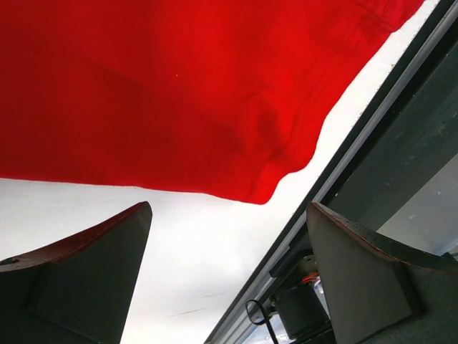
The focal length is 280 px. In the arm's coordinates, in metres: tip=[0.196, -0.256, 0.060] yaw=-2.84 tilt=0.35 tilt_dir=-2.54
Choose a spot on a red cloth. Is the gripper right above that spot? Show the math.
Red cloth: pixel (201, 96)
Spot straight below the gripper: (204, 156)
Offset right in the image ≈ 0.001 m
Offset up in the image ≈ 0.043 m
Image right, in the arm's axes = (cos(yaw), sin(yaw)) = (cos(-2.84), sin(-2.84)) = (-0.955, -0.297)
Image up, in the arm's axes = (-sin(yaw), cos(yaw)) = (0.297, -0.955)
Move = offset right × image right + offset up × image up = 0.001 × (-0.955, -0.297) + 0.043 × (0.297, -0.955) = (0.012, -0.041) m
New position = tip + move = (0.196, -0.256) + (0.012, -0.041) = (0.208, -0.297) m
Length of the move = √(0.012² + (-0.041)²) = 0.043 m
Lined up (within 0.02 m)? 0.043 ≥ 0.02, so no
